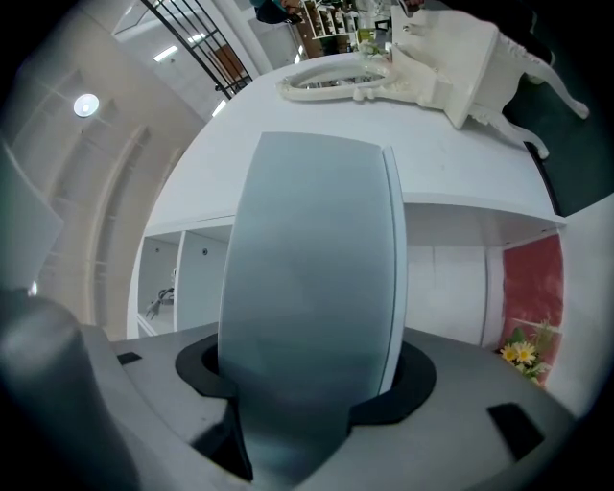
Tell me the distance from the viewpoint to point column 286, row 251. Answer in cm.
about 6.6 centimeters
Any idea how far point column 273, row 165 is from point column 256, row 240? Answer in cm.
about 4.4 centimeters
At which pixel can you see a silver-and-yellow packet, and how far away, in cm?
silver-and-yellow packet not visible
